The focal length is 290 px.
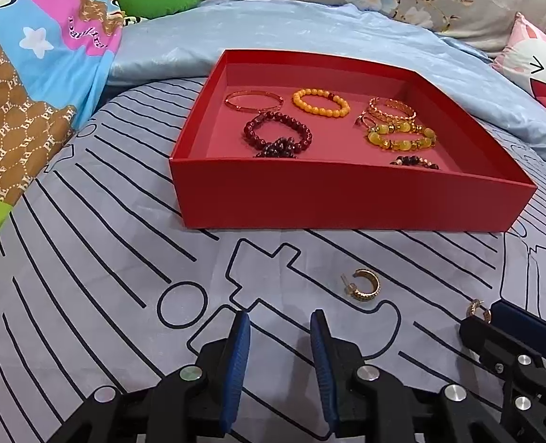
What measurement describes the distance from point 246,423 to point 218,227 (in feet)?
0.34

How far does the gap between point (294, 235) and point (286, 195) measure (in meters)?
0.03

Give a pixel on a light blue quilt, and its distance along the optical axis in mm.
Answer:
[326, 34], 470 mm

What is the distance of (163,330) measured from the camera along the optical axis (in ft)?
0.40

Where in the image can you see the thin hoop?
(478, 310)

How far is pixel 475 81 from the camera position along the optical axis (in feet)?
1.45

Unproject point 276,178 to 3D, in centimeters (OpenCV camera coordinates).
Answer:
(0.1, -2.1, 13.9)

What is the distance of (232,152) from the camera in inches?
8.72

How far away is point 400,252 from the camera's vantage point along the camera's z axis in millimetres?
162

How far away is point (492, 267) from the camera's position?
156 millimetres

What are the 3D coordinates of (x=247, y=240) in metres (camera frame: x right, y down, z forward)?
(-0.014, 0.011, 0.163)

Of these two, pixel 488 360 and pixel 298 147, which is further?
pixel 298 147

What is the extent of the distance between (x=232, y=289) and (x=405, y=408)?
0.332 ft

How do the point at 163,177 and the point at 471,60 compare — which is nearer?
the point at 163,177

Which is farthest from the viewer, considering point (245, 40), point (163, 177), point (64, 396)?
point (245, 40)

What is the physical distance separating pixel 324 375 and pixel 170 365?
0.07 m

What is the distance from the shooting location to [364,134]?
259mm

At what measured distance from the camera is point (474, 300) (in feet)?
0.45

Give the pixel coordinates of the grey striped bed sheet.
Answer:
(89,266)

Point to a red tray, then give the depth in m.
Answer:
(345, 200), 0.151 m

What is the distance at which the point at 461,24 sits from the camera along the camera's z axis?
2.551 feet
